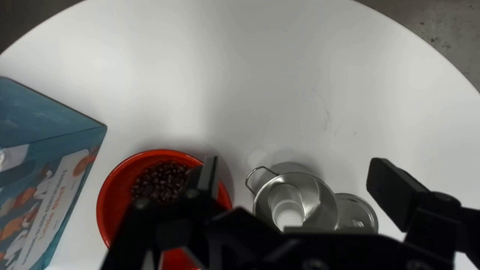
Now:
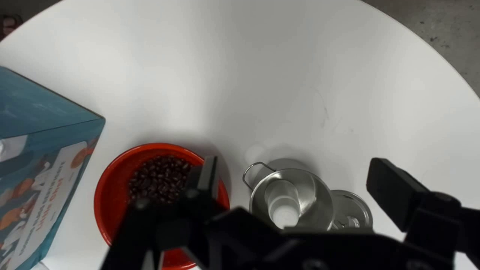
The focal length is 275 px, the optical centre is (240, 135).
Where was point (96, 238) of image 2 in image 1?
[98, 244]
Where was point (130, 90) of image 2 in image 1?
[131, 97]
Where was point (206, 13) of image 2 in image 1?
[205, 19]
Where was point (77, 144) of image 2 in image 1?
[79, 152]
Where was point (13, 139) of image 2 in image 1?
[14, 148]
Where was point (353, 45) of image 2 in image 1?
[353, 47]
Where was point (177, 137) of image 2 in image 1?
[178, 142]
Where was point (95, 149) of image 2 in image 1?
[97, 156]
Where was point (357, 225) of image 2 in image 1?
[362, 227]
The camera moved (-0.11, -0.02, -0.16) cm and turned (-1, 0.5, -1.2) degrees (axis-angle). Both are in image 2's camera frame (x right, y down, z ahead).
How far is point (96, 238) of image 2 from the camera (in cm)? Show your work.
In image 1: (98, 244)
Lens distortion: small
With the camera's turn undone = (98, 244) rotated by (1, -0.5, 1.2) degrees = (94, 236)
Parallax in x = 94 - 96 = -2 px, too small to triangulate
Estimated depth ~ 40.2 cm
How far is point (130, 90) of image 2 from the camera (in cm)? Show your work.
In image 1: (131, 97)
Lens distortion: small
With the camera's turn undone = (131, 97) rotated by (1, -0.5, 1.2) degrees = (129, 90)
Parallax in x = 129 - 130 = -1 px, too small to triangulate
Estimated depth ~ 36.6 cm
